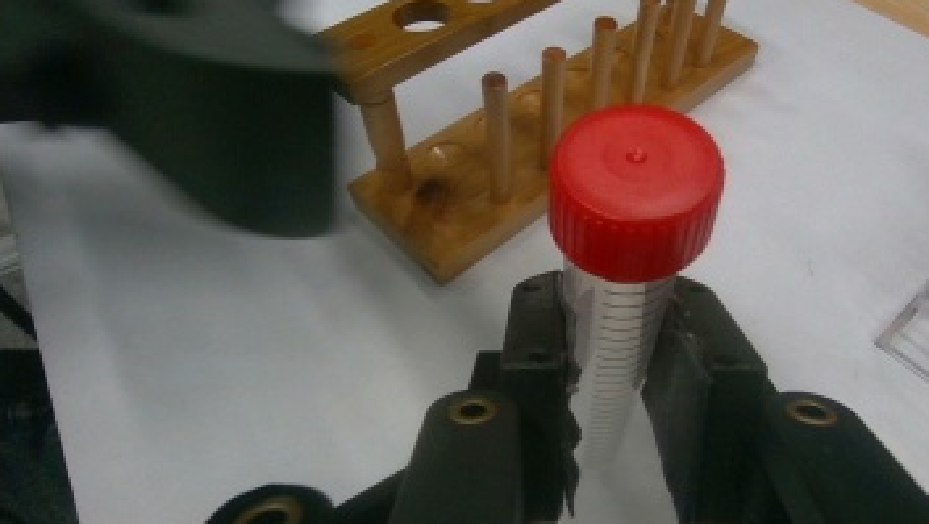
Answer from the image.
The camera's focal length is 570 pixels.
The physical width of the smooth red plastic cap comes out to 0.6 inches.
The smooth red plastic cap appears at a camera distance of 2.1 inches.
